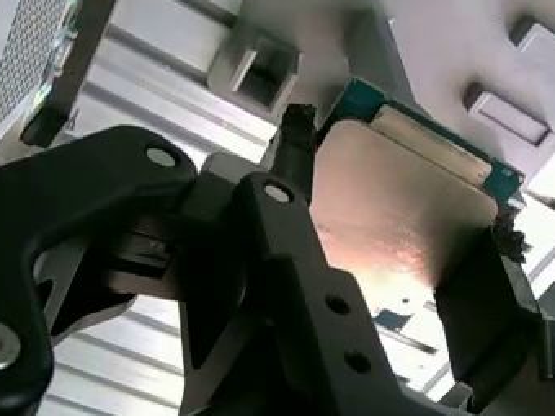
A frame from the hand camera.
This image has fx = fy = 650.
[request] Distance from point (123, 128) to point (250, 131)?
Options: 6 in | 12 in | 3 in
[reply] 12 in
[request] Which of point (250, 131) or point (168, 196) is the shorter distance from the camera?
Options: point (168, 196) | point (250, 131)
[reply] point (168, 196)
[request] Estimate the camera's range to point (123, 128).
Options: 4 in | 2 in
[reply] 4 in
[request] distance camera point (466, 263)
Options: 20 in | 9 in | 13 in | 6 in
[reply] 6 in
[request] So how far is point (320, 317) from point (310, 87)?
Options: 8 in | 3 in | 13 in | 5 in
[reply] 13 in
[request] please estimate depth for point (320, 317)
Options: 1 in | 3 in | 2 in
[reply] 3 in
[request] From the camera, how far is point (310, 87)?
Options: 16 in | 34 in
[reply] 16 in
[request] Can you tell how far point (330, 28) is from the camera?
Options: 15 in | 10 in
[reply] 15 in
